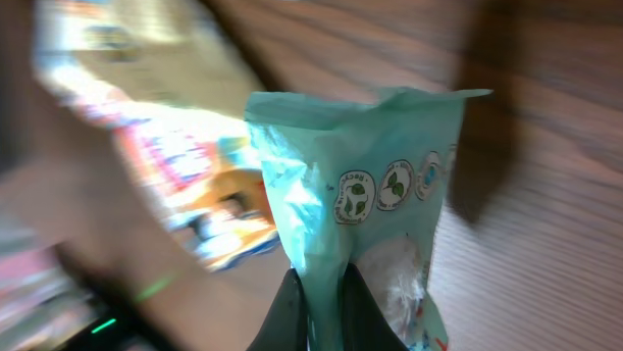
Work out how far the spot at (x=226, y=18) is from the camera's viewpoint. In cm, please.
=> 19.2 centimeters
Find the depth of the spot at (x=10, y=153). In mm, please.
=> 447 millimeters
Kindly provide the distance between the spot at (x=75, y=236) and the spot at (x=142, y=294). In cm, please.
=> 14.3 centimeters
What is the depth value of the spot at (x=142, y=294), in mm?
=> 425 millimeters
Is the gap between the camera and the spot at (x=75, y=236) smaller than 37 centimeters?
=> No
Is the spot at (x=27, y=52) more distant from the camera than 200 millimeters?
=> Yes
